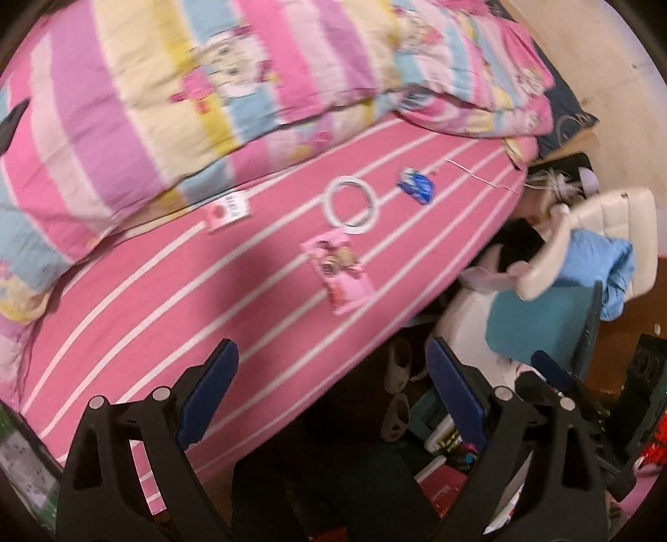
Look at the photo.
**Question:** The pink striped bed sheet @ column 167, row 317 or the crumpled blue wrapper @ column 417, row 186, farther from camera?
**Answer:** The crumpled blue wrapper

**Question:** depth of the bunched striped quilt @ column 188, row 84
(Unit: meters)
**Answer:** 0.20 m

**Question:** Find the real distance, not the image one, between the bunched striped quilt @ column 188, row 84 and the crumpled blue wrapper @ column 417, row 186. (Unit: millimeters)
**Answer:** 425 mm

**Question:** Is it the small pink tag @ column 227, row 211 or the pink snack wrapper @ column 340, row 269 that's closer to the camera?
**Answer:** The small pink tag

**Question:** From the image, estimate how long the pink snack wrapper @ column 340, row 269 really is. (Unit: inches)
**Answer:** 5 in

